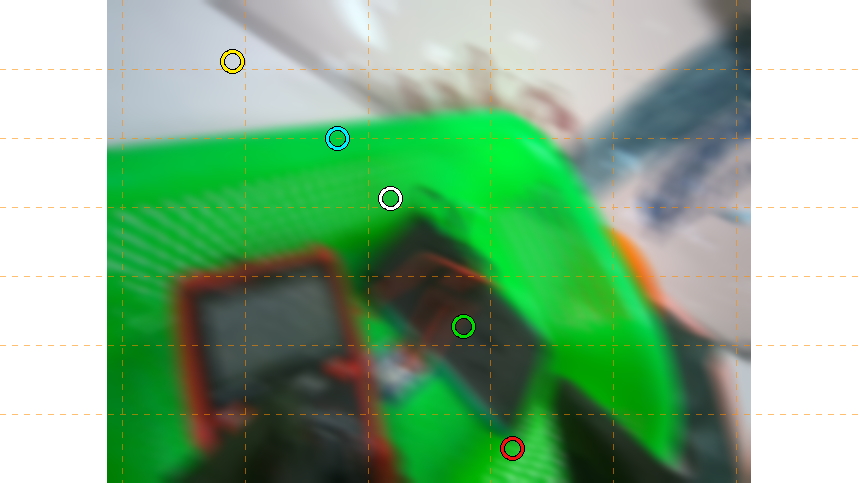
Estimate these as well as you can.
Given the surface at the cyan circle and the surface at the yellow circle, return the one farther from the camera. the surface at the yellow circle
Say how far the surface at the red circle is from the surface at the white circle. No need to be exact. 21 cm
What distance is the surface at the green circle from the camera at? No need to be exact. 21 cm
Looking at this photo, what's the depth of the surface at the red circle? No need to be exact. 22 cm
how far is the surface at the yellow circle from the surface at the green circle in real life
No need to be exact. 29 cm
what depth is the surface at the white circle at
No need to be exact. 21 cm
